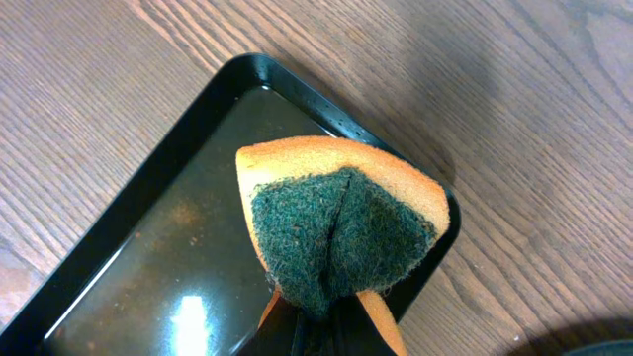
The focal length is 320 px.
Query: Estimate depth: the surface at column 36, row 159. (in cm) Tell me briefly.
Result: Somewhere near 24.1 cm.
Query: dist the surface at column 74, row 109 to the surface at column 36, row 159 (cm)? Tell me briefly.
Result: Approximately 4.7 cm.
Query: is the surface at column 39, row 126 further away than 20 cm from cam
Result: yes
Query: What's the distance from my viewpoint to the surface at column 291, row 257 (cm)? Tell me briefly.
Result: 7.0 cm.
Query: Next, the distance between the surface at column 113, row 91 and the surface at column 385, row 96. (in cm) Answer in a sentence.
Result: That's roughly 21.3 cm.
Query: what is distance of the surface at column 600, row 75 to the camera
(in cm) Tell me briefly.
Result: Somewhere near 26.3 cm.
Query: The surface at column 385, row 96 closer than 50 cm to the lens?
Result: yes
